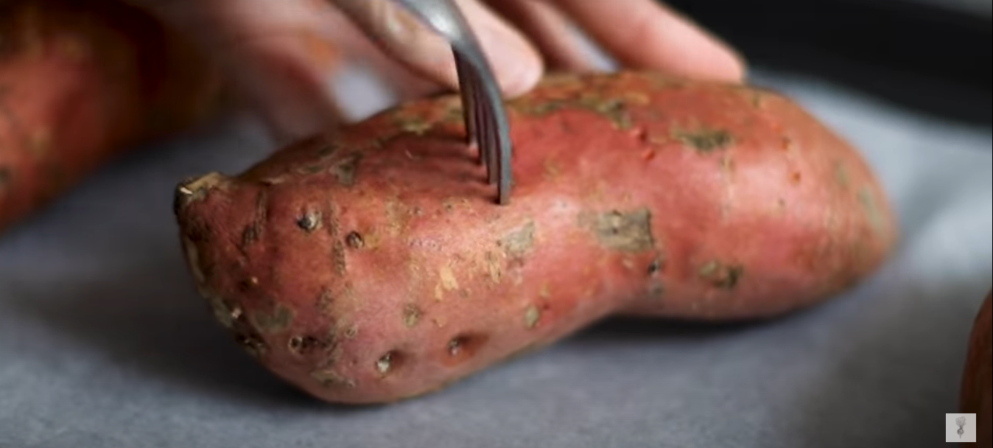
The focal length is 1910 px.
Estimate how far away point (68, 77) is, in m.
0.526
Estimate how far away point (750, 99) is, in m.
0.483
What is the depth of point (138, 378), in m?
0.456
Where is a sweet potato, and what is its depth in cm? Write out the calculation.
Position in the image: (531, 265)
Edges: (194, 275), (879, 186)
Apparent size = sqrt((879 - 194)^2 + (275 - 186)^2) = 691 px
True size ≈ 16.0 cm
Depth = focal length * true size / apparent size = 1910 * 16.0 / 691 = 44.2 cm
